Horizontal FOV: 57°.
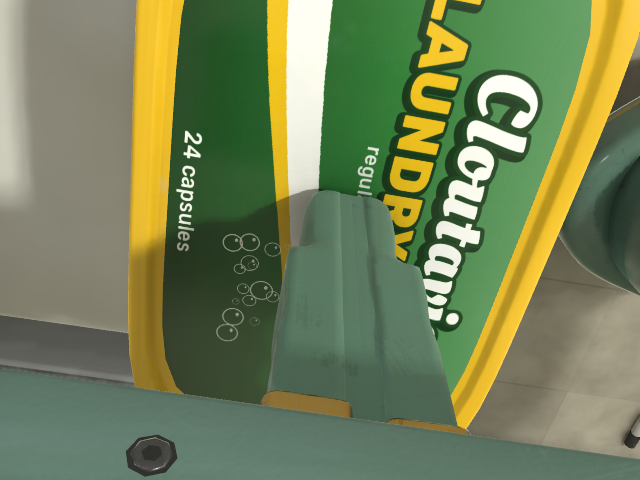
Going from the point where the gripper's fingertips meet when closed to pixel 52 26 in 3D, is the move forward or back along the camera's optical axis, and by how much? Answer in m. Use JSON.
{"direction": "forward", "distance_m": 0.091}

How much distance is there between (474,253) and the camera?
0.16 meters

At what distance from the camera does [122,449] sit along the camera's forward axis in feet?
0.19

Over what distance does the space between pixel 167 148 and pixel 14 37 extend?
148 millimetres

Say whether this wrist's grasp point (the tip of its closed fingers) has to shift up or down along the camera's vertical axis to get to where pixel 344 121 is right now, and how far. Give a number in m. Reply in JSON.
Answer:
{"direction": "up", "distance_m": 0.025}

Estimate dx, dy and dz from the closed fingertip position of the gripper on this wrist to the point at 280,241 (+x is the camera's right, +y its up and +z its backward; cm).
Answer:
(-1.6, -0.3, -0.4)

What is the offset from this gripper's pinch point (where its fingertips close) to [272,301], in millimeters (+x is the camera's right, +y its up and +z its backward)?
(-19, -20, -14)

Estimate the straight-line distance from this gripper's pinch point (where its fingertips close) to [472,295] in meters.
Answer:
0.04

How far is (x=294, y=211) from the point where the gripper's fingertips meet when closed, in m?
0.01

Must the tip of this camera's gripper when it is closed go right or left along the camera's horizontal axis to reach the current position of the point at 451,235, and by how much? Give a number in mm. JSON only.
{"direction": "right", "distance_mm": 28}

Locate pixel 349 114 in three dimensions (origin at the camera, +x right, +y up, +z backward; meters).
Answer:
(0.007, 0.029, -0.140)

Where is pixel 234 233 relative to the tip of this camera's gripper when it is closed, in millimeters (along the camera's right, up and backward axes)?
(-28, -1, -3)

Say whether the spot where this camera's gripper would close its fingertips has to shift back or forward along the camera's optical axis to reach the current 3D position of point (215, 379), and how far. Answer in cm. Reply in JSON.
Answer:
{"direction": "forward", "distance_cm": 2.8}

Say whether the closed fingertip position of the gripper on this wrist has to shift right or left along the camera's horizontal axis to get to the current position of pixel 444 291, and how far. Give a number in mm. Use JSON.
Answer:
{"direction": "right", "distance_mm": 28}

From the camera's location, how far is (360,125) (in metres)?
0.14

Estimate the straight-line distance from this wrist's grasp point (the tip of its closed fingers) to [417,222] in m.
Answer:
0.02

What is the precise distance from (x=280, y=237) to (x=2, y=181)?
18.6 cm

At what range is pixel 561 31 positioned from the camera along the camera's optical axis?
0.13 m

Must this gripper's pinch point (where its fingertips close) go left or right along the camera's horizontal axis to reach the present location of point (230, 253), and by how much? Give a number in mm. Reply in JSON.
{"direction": "left", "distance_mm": 30}

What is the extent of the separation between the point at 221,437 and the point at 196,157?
96 millimetres
